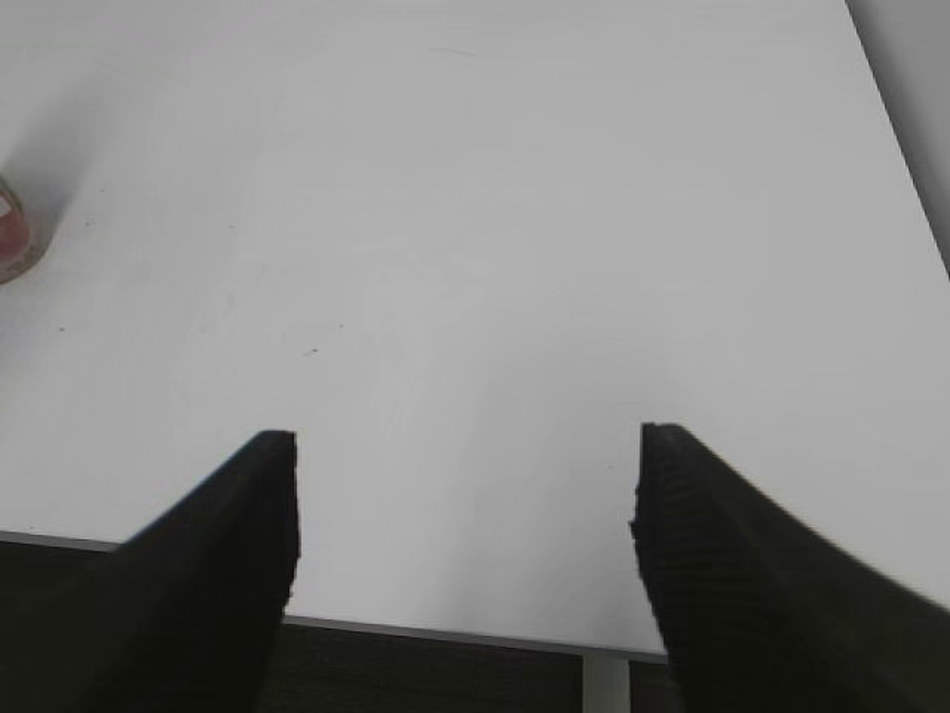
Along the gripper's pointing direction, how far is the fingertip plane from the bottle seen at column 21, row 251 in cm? 28.8 centimetres.
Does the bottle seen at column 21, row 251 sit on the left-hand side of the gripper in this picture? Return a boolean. True
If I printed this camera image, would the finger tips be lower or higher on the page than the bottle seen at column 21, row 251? Lower.
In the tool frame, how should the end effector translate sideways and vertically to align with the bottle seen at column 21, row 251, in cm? Left by 24.0 centimetres, down by 5.4 centimetres.
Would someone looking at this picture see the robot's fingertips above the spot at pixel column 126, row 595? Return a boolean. True.
